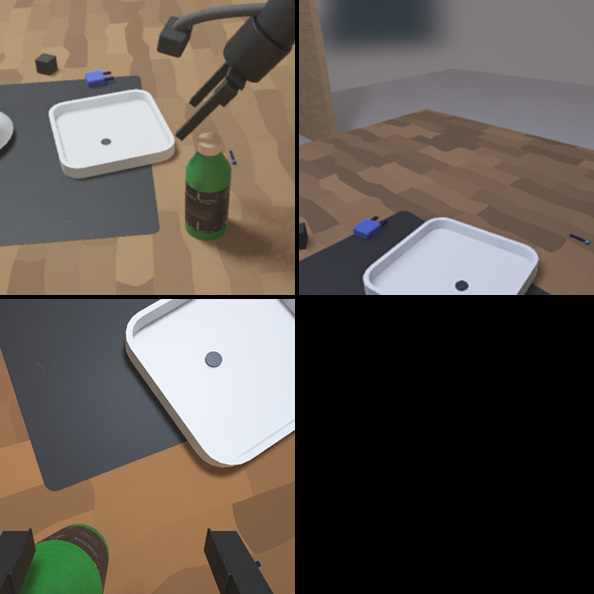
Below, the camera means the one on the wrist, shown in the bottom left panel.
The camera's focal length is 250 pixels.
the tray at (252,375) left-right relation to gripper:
right
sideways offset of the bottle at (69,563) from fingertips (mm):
left 26
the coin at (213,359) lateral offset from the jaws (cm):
right 10
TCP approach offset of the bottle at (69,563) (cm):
2
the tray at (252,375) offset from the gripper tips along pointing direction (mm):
198
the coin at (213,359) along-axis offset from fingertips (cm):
21
